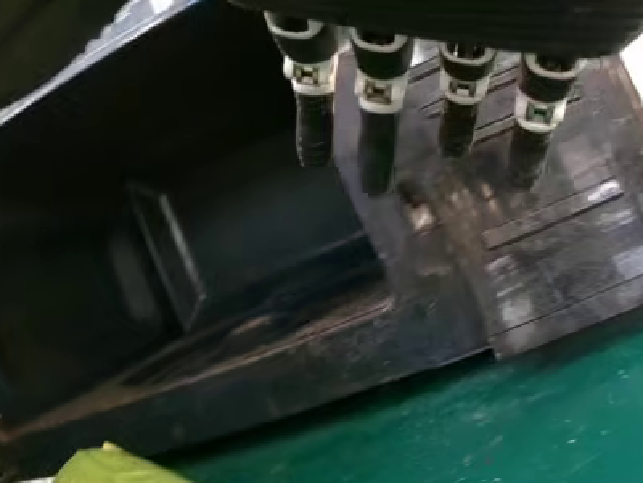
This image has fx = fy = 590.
Q: Say the depth of the point at <402, 301>.
[A] 14 centimetres
[B] 52 centimetres
[C] 27 centimetres
A: C
Q: Report the depth value at the point at <565, 298>.
[A] 41 centimetres
[B] 21 centimetres
A: B
Q: How far from the point at <60, 224> is the point at <638, 179>?
[A] 209 centimetres
[B] 76 centimetres
[C] 46 centimetres
[D] 126 centimetres
A: C
Q: The point at <29, 464> and the point at <507, 140>: which one is nearer to the camera?
[A] the point at <29, 464>
[B] the point at <507, 140>
A: B
Q: Measure the point at <507, 140> to the point at <402, 301>, straight line.
[A] 9 centimetres
[B] 5 centimetres
A: A
Q: How far does the point at <388, 335> sit from the point at <29, 464>?
[A] 20 centimetres
[B] 14 centimetres
[C] 40 centimetres
[D] 28 centimetres
A: D
